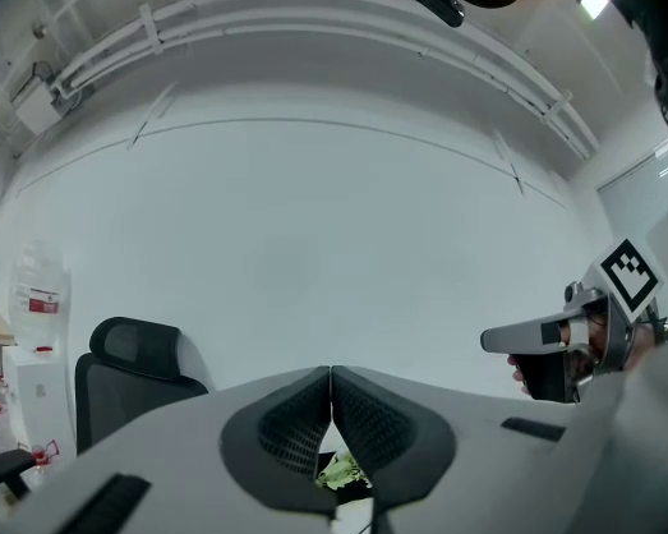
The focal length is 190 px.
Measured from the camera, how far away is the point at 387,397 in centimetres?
7.0

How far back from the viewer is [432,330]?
63.3cm

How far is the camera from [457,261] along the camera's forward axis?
2.366 ft

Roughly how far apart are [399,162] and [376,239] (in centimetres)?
42.4

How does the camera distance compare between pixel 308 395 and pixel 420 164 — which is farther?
pixel 420 164

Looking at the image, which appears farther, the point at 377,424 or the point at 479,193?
the point at 479,193

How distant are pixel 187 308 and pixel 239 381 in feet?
0.980

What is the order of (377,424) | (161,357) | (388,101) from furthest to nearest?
1. (388,101)
2. (161,357)
3. (377,424)

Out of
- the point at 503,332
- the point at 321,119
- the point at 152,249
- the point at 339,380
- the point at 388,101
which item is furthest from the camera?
the point at 388,101

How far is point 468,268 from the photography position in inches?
28.33

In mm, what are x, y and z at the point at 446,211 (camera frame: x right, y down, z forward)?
(498, -249, 777)

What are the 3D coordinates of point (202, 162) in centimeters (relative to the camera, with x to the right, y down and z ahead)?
(-57.0, -46.1, 68.9)

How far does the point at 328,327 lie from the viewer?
1.945 feet

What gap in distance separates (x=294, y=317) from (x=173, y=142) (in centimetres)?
105.4

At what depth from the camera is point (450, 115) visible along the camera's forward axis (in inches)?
40.50

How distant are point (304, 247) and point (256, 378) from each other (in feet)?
1.505

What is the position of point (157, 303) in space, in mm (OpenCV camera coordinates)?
(-623, 125, 531)

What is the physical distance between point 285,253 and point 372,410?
0.602m

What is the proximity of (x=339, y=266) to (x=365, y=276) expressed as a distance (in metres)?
0.098

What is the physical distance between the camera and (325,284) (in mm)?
627

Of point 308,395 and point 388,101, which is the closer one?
point 308,395

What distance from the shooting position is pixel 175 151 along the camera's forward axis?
690mm

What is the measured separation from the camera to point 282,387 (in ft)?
0.264
